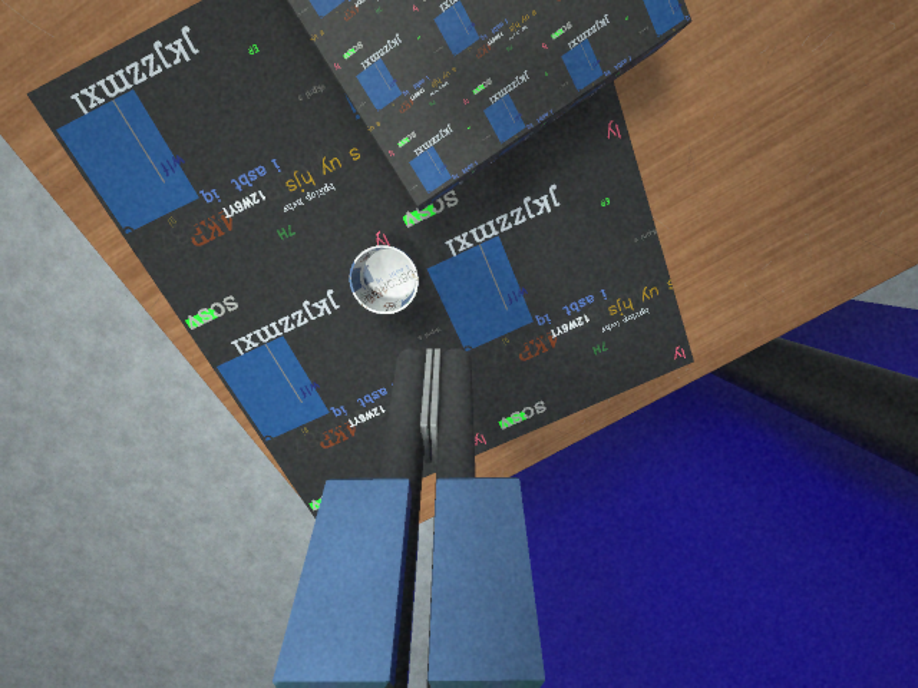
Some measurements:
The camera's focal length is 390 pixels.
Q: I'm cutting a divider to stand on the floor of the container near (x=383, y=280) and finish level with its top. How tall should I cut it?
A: 33 mm
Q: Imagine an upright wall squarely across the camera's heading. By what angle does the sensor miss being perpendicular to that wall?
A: 16°
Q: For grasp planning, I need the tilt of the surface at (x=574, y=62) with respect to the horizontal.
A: 0°
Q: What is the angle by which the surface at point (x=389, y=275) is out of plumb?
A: 90°
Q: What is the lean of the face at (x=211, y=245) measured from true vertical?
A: 90°
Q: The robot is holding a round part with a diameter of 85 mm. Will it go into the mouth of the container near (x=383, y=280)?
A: no
